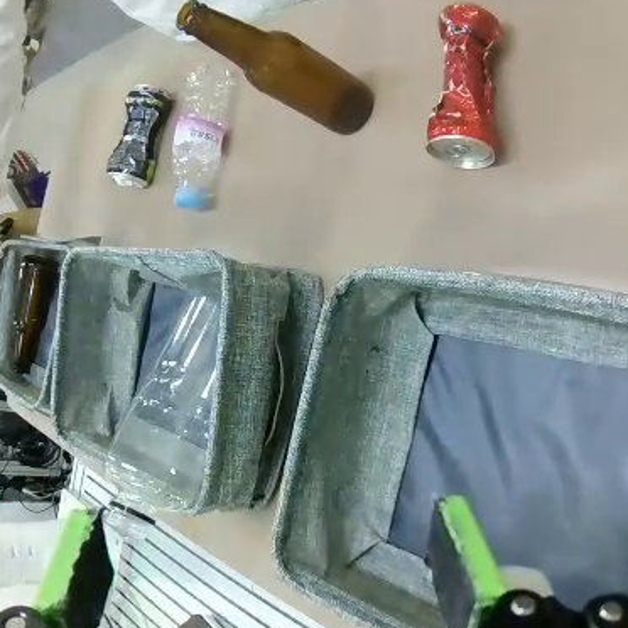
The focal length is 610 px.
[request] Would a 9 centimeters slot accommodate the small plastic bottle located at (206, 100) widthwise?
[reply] Yep.
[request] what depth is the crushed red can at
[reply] Approximately 39.6 centimeters.
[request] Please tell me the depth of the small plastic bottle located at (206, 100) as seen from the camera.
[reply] Approximately 67.5 centimeters.
